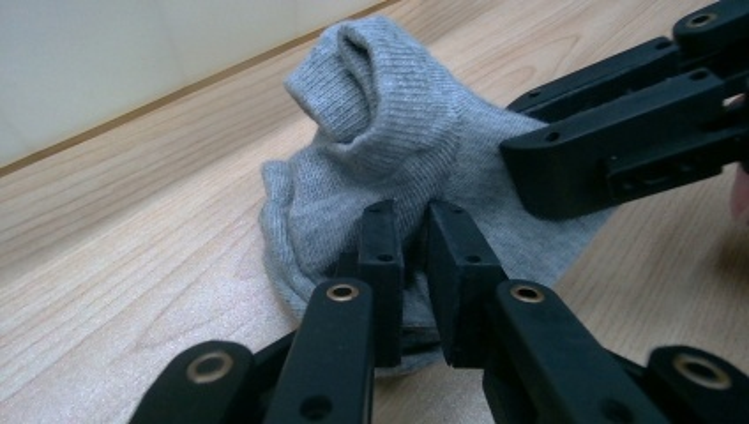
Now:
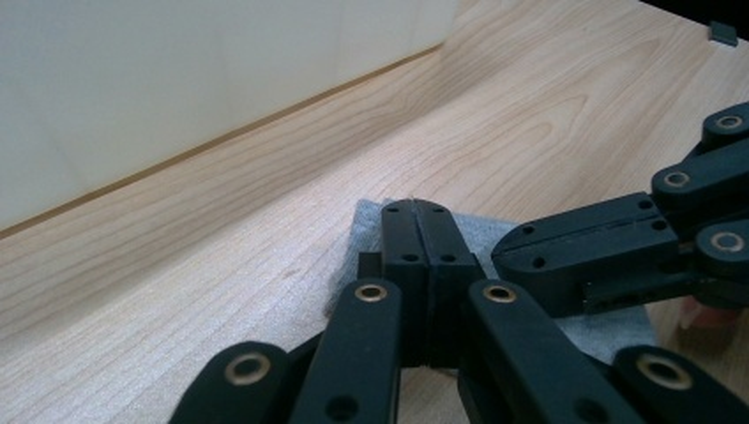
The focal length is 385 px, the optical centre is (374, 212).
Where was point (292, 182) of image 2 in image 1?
[247, 136]
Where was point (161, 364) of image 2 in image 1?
[100, 317]
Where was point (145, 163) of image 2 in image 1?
[93, 120]
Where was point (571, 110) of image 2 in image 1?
[559, 51]
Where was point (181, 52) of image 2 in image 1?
out of view
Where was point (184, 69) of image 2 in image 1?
[115, 17]
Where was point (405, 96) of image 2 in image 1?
hidden
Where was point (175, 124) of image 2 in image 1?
[118, 78]
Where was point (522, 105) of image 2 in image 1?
[504, 48]
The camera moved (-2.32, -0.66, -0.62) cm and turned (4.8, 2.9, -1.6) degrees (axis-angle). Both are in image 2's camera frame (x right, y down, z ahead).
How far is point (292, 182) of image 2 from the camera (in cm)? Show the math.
Match in image 1: (247, 136)
Lens distortion: small
With the camera's turn undone = (247, 136) rotated by (-4.8, -2.9, 1.6) degrees = (229, 164)
Shift in x = 229 − 292 = -63 px
Pixels from centre = 229 − 374 = -145 px
Depth = (focal length × move right − pixels from centre × move ahead) ÷ shift = (385 × (-2.32) − (-145) × (-0.62)) ÷ (-63) = (-893.2 − 89.9) ÷ (-63) = -983.1 ÷ (-63) = 15.6 cm
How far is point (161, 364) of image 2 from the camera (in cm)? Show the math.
Match in image 1: (100, 317)
Lens distortion: small
With the camera's turn undone = (100, 317) rotated by (-4.8, -2.9, 1.6) degrees = (58, 349)
Shift in x = 58 − 161 = -103 px
Pixels from centre = 58 − 374 = -316 px
Depth = (focal length × move right − pixels from centre × move ahead) ÷ shift = (385 × (-2.32) − (-316) × (-0.62)) ÷ (-103) = (-893.2 − 195.92) ÷ (-103) = -1089.12 ÷ (-103) = 10.6 cm
